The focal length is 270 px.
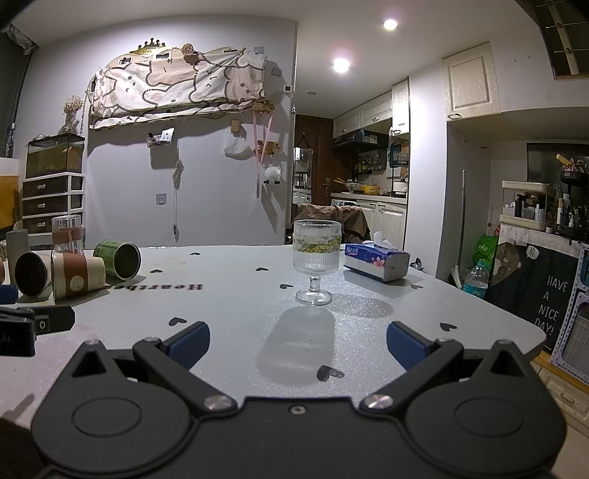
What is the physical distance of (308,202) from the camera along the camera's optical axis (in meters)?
3.662

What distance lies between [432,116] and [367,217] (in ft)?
4.099

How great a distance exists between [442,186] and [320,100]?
1.831m

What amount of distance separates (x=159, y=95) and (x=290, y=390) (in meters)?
1.440

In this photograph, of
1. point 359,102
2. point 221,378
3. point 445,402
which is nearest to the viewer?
point 445,402

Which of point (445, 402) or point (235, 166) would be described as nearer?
point (445, 402)

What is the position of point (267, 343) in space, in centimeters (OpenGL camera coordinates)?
(-3.7, -10.0, -29.9)

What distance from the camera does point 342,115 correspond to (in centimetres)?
317.2

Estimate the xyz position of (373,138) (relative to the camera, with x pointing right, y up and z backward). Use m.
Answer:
(0.845, 1.362, -2.907)

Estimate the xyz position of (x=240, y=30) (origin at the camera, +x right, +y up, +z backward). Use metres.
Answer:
(-0.337, 1.254, -1.114)

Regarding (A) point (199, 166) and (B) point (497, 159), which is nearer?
(A) point (199, 166)

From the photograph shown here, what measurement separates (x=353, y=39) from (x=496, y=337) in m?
1.883

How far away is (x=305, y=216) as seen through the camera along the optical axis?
1436 mm

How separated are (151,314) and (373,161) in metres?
3.417

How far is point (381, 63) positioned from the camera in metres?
1.667

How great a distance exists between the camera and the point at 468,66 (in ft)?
3.821

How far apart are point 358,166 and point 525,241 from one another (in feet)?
9.160

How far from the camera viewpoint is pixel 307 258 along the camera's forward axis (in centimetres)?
39.1

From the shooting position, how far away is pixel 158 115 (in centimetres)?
109.5

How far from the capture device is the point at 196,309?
37.0 cm

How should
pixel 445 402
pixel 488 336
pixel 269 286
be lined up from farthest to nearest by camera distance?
1. pixel 269 286
2. pixel 488 336
3. pixel 445 402

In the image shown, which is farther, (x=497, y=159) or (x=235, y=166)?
(x=497, y=159)

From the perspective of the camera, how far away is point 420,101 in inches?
67.96
